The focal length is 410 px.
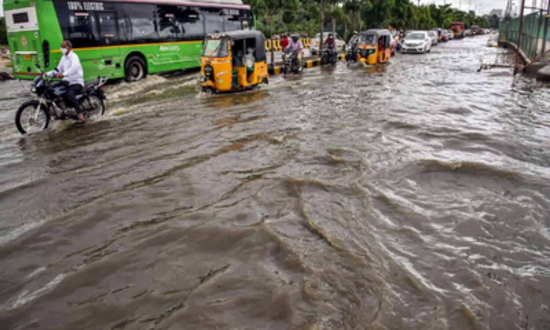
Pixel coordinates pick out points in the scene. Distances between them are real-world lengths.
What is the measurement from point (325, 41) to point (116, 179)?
17.8 meters

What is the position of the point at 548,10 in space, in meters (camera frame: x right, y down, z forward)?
(9.16, -5.19, 13.59)

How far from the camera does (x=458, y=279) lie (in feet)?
10.7

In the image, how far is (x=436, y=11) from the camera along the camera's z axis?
6725 centimetres

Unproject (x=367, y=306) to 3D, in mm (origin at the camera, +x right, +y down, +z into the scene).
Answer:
(676, 1029, 2955)

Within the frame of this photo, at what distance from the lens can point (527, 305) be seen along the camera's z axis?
2939 millimetres

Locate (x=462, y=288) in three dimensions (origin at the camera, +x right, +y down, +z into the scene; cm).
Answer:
(146, 96, 316)

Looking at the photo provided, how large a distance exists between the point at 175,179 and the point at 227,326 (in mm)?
3081

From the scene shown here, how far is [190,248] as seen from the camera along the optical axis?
12.5 feet

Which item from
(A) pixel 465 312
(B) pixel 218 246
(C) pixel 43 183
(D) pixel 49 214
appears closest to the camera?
(A) pixel 465 312

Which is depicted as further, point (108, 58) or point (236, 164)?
point (108, 58)

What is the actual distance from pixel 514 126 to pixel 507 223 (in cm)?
486

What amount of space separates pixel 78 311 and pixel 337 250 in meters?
2.15

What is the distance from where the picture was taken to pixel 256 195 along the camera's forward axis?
5.00 m

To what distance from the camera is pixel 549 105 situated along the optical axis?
10250 millimetres

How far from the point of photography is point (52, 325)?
2.84 meters

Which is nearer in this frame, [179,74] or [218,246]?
[218,246]

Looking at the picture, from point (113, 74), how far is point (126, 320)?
12329mm

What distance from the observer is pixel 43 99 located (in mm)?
8148

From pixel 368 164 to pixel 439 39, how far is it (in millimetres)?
47450

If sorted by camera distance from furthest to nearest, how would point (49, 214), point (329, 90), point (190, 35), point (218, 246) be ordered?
point (190, 35), point (329, 90), point (49, 214), point (218, 246)

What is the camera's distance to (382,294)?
122 inches

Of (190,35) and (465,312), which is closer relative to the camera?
(465,312)
